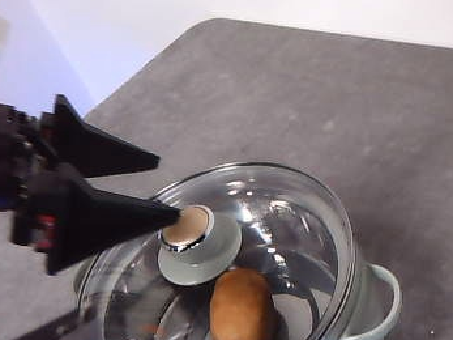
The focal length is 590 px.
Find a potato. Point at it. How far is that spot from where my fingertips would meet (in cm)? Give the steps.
Where the fingertips would meet: pixel (309, 319), depth ≈ 13.4 cm
Potato: pixel (242, 315), depth ≈ 48.3 cm
Ahead = object depth − fingertip depth = 48.3 − 13.4 = 34.9 cm
Right of the fingertips ≈ -5.5 cm
Down from the fingertips ≈ 6.4 cm
Distance = √(ahead² + right² + down²) = √(34.9² + (-5.5)² + 6.4²) = 35.9 cm
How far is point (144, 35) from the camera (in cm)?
128.4
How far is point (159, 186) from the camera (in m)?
0.806
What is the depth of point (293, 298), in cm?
59.4
